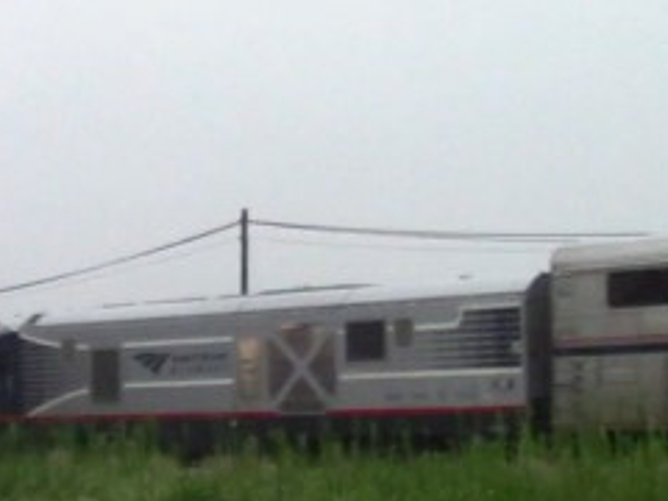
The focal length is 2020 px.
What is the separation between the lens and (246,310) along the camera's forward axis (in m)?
33.4

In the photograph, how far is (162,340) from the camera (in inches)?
1362

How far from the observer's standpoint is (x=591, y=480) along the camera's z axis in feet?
66.7

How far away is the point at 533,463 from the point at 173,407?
13.9m

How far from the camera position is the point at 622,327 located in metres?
28.5

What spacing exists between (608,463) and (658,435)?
2032mm

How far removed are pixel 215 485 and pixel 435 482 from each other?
9.53ft

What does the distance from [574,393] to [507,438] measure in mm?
2318

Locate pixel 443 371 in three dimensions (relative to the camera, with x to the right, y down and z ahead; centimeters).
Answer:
(165, 181, 3025)

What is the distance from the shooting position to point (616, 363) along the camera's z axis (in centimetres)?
2854

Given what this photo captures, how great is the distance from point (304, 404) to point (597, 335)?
5666 millimetres

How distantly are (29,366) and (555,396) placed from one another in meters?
11.5

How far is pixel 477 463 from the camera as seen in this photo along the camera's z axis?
22104 millimetres

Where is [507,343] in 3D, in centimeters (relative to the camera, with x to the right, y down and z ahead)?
(255, 137, 2961)

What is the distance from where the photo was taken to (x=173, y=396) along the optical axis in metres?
34.4

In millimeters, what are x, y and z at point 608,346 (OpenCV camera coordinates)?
(3894, 1361, 28607)

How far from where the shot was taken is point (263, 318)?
108 ft

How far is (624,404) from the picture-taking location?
93.4ft
